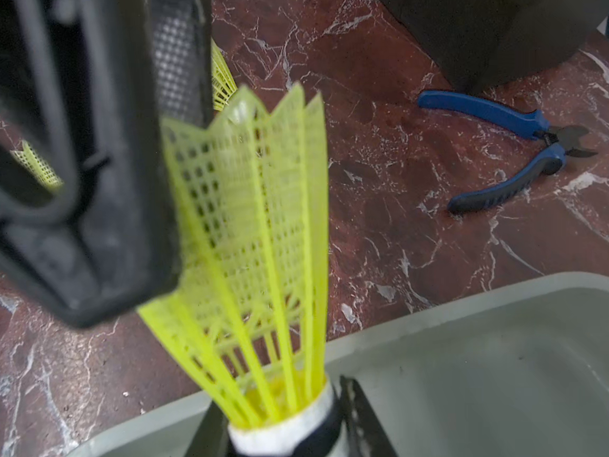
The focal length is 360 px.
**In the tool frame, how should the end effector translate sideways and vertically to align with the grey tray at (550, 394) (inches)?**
6.4in to the right, 4.5in down

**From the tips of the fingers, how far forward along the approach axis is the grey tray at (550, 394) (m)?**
0.083m

